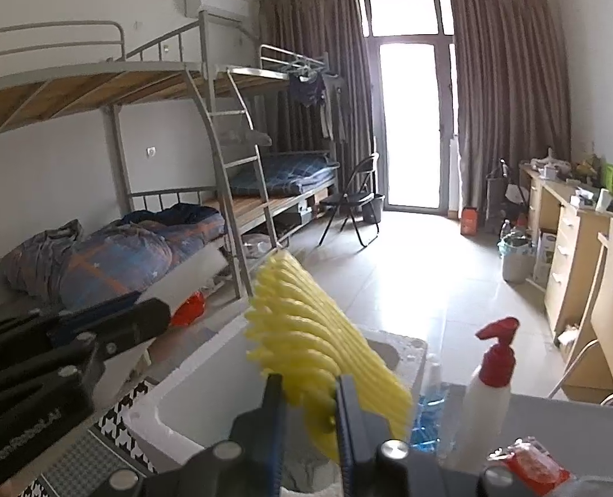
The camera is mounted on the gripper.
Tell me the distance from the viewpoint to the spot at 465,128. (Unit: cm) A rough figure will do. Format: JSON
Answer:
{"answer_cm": 312}
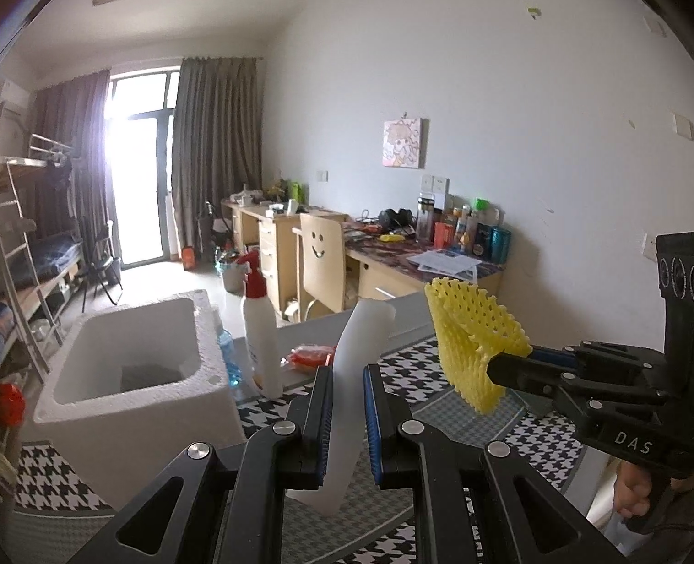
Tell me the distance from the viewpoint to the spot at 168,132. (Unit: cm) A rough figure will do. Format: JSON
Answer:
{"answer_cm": 271}
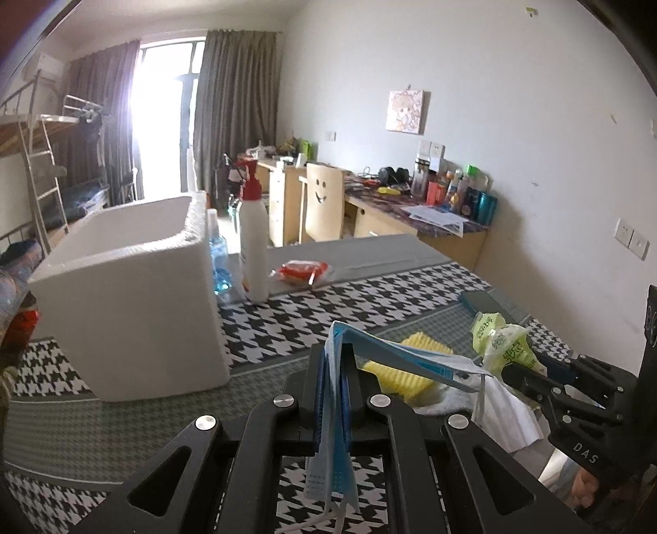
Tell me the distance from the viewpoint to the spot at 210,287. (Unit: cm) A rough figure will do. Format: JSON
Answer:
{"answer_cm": 18}
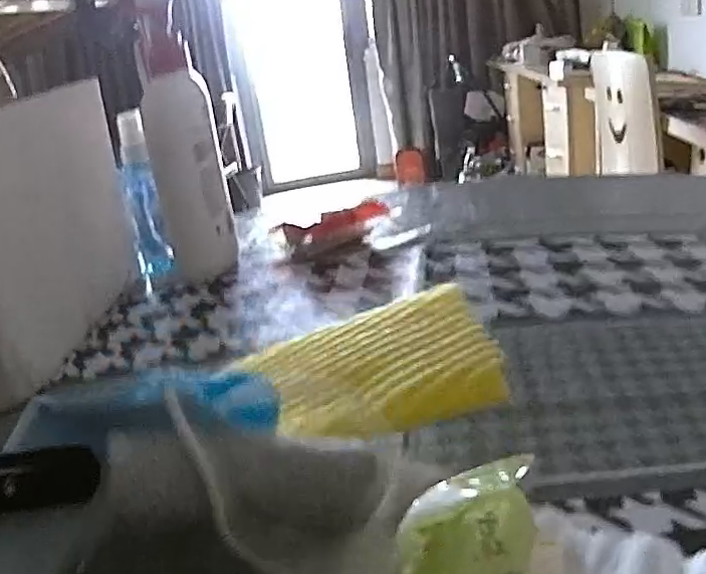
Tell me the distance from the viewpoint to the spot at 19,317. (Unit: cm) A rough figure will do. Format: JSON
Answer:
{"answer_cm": 31}
